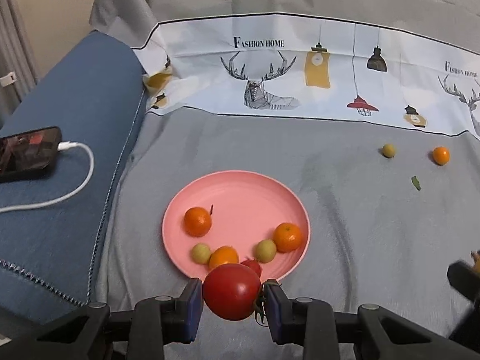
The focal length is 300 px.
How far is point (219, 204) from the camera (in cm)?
45.5
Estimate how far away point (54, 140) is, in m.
0.30
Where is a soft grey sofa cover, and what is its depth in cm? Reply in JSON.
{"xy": [365, 225], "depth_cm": 43.4}
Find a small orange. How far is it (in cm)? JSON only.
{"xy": [440, 155], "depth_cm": 51.6}
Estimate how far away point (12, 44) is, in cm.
66.0
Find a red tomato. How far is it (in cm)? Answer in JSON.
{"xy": [231, 291], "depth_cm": 13.6}
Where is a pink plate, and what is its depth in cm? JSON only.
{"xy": [243, 200], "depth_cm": 45.9}
